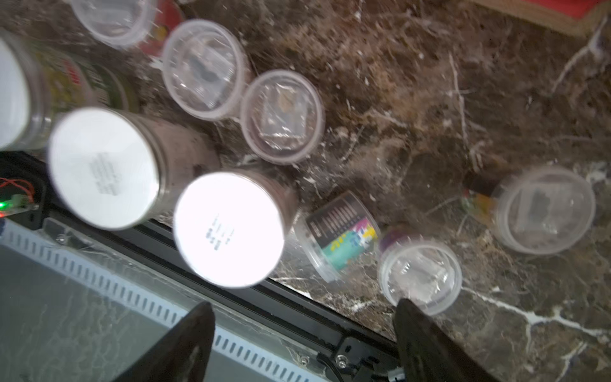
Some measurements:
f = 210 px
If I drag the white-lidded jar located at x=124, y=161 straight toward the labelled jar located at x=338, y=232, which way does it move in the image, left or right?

right

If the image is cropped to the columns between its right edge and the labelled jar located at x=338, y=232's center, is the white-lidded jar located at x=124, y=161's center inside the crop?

no

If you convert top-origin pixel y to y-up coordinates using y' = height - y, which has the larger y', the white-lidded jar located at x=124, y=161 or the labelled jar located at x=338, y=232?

the white-lidded jar

